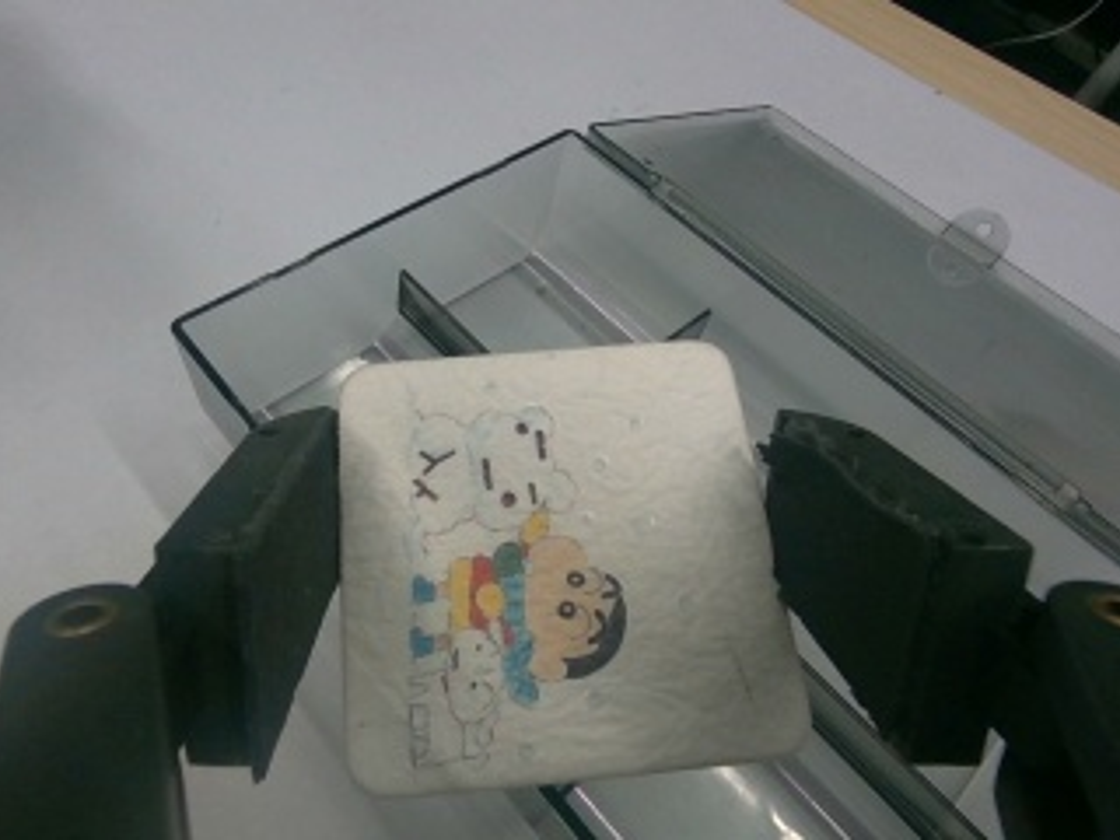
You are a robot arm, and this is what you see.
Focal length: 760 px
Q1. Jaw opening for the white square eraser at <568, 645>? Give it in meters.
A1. 0.049 m

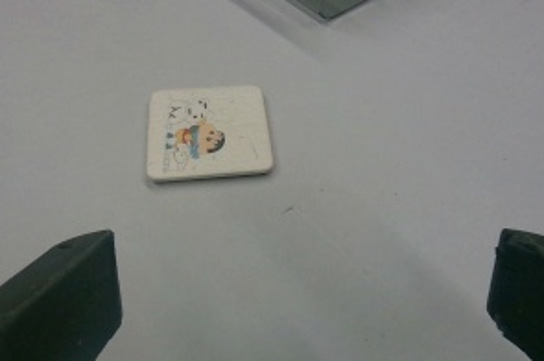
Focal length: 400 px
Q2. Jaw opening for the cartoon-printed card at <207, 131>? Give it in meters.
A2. 0.057 m

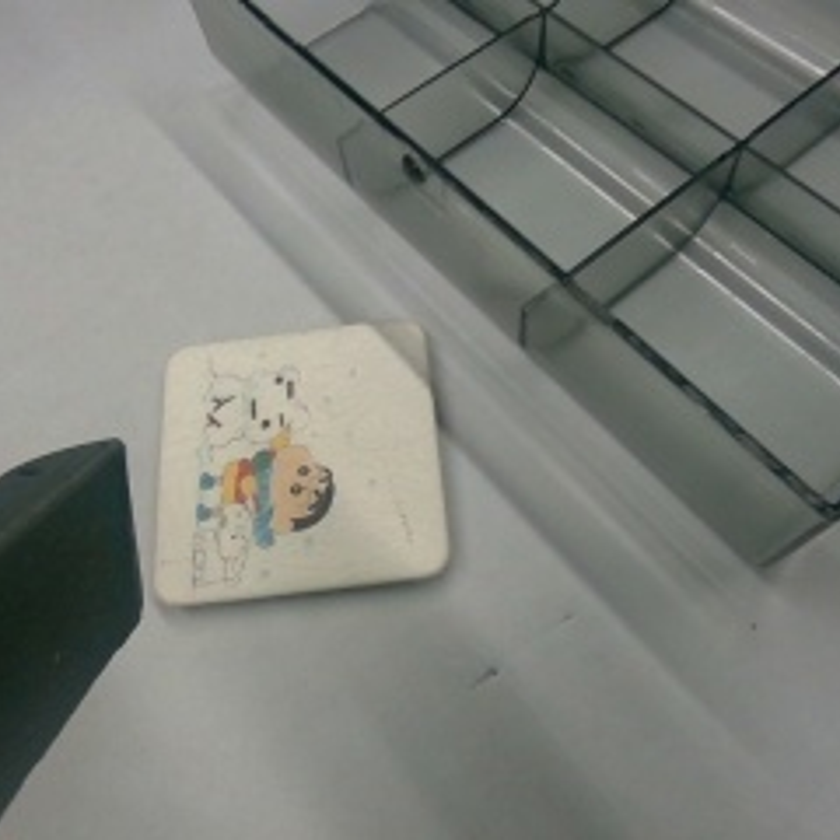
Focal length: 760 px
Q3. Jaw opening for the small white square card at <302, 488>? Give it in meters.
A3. 0.057 m

